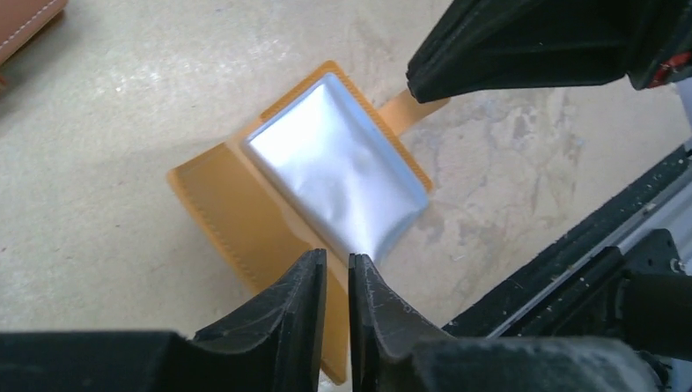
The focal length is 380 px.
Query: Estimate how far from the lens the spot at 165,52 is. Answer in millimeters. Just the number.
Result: 194
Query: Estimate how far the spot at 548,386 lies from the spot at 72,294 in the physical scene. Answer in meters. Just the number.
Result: 0.192
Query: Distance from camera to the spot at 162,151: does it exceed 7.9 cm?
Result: Yes.
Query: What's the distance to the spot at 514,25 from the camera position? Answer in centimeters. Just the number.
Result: 13.1
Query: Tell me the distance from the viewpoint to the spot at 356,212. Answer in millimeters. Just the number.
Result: 207
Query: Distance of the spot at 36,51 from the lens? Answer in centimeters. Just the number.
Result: 17.1
